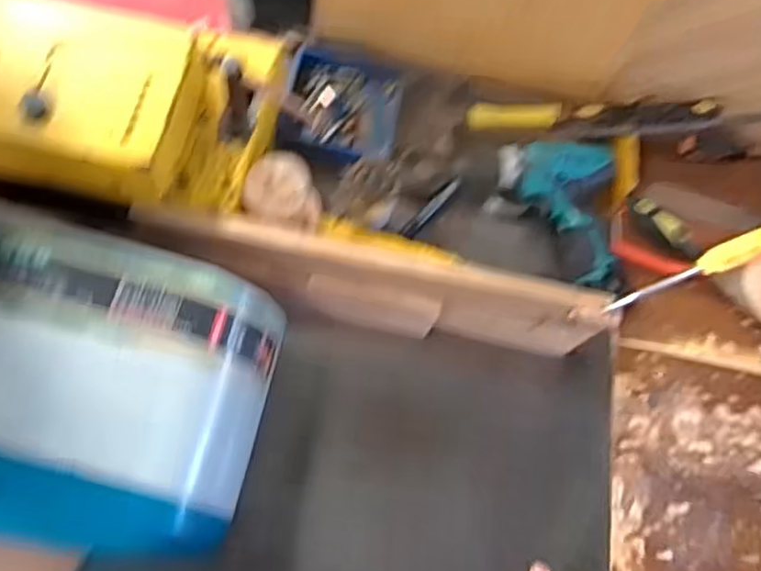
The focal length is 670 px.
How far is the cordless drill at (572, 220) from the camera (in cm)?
75.1
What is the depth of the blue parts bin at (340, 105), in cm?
81.5
